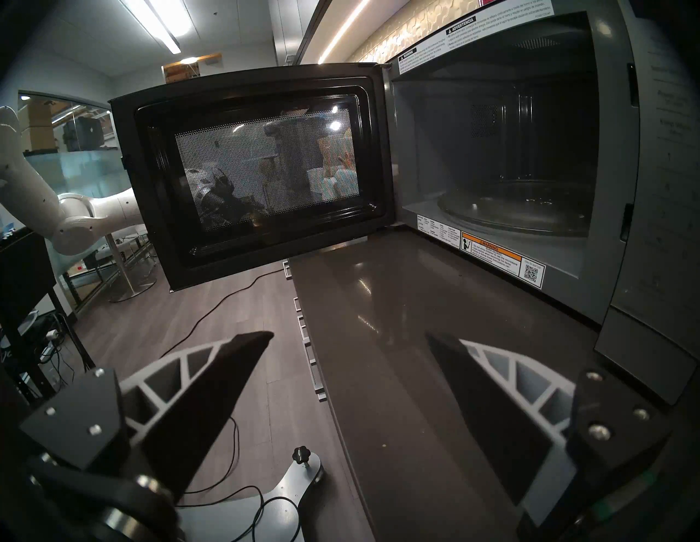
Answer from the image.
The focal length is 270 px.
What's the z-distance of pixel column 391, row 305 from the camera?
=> Seen from the camera, pixel column 391, row 305 lies at a depth of 304 mm.
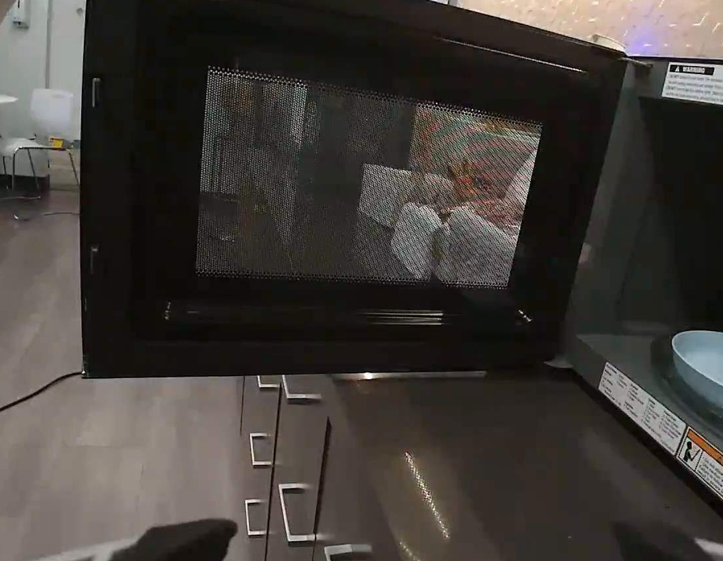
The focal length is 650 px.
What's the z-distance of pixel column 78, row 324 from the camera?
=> Seen from the camera, pixel column 78, row 324 lies at a depth of 2650 mm.
